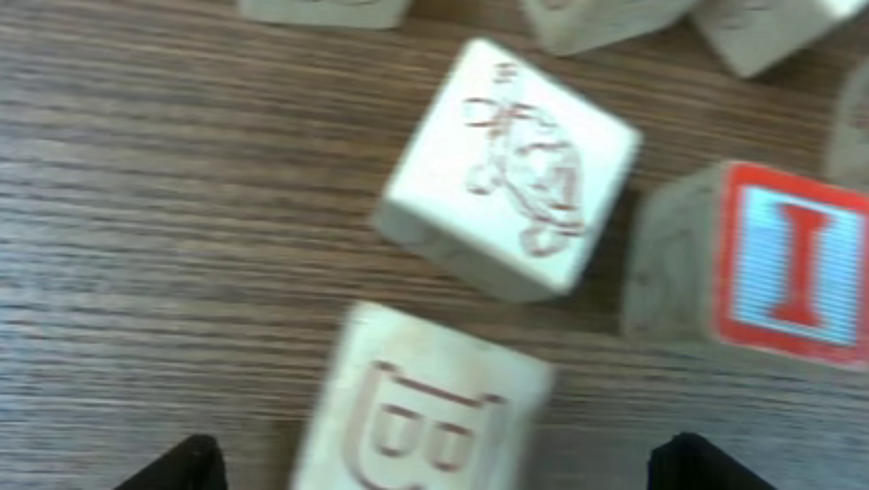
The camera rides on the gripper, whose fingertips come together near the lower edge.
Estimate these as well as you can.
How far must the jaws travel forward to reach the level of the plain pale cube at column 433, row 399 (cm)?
0.5
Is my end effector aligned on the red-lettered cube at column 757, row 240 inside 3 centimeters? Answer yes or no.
no
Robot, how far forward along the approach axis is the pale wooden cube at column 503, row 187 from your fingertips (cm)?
2.5
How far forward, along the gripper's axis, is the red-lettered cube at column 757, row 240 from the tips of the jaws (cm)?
2.7
